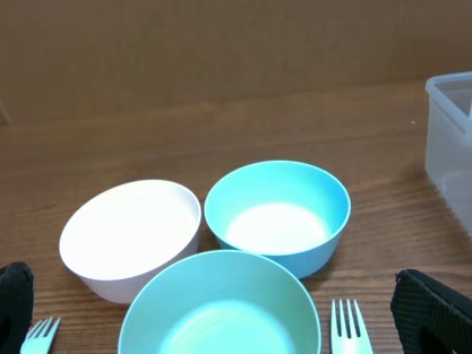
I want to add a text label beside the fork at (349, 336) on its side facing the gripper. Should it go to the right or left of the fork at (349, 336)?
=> Left.
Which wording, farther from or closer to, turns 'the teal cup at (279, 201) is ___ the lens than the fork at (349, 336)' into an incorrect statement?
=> Closer to.
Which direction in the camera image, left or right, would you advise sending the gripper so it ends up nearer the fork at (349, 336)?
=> Right.
